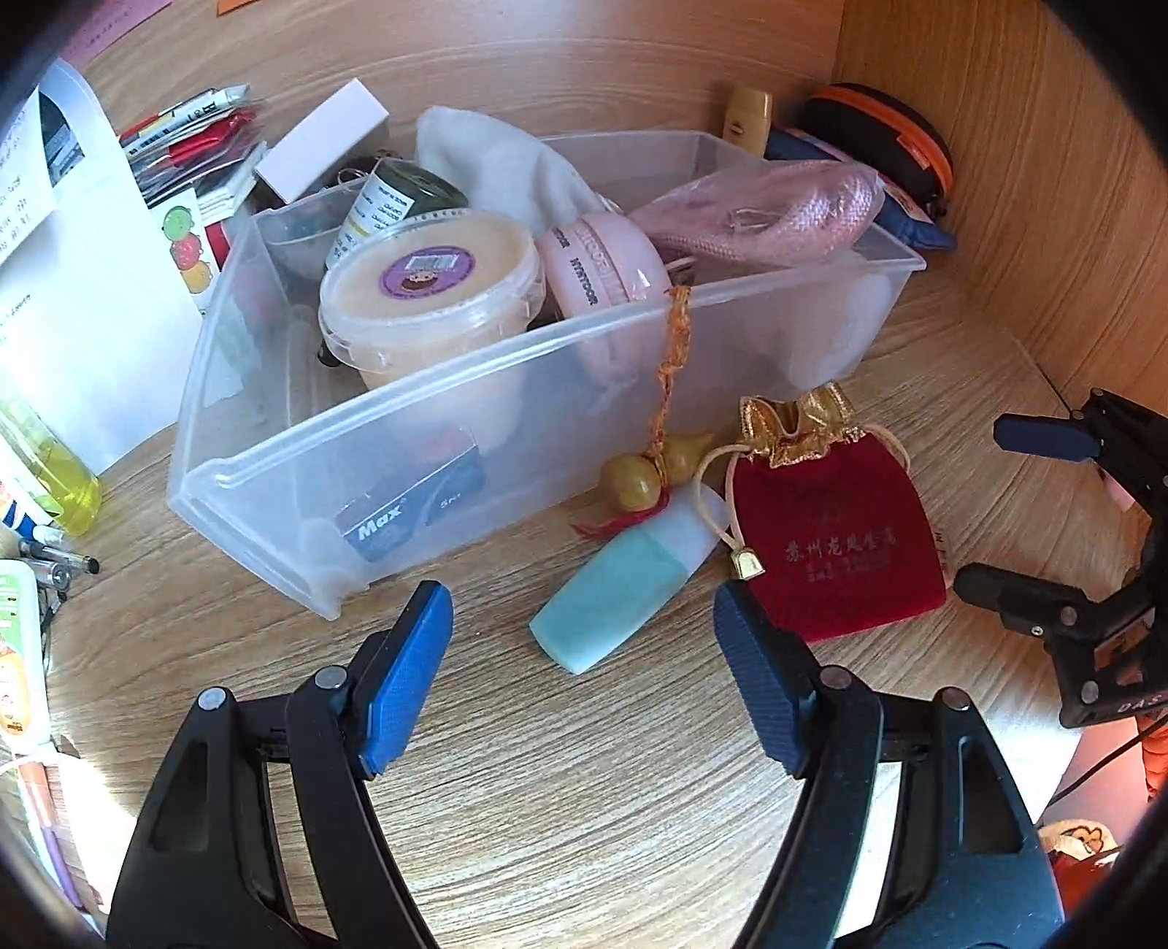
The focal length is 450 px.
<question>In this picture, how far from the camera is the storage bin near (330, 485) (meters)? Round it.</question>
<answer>0.08 m</answer>
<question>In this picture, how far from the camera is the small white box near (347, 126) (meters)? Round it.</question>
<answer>0.15 m</answer>
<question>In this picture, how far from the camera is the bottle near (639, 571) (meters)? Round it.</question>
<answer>0.12 m</answer>
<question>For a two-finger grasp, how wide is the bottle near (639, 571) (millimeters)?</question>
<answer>24 mm</answer>
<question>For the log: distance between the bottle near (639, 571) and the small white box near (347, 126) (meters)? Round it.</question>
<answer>0.25 m</answer>
